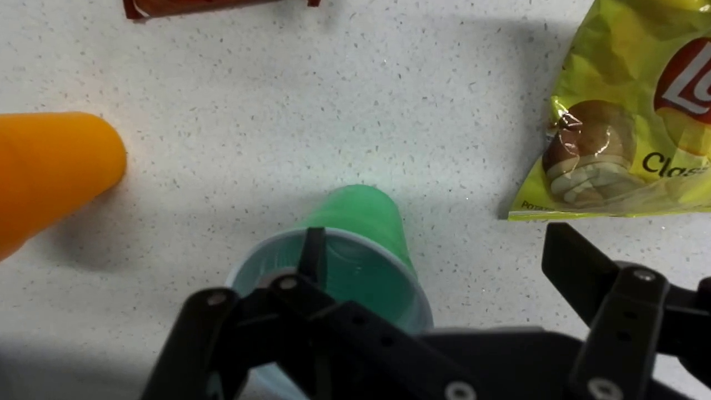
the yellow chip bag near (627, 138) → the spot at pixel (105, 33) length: 0.32 meters
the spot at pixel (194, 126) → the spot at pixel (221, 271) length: 0.11 meters
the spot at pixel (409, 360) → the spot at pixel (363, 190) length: 0.19 meters
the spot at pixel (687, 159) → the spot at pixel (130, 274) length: 0.37 meters
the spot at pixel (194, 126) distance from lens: 0.28 meters
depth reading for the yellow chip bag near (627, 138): 0.21 meters
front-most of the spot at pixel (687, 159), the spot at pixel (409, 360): The spot at pixel (409, 360)
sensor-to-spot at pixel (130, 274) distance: 0.32 meters
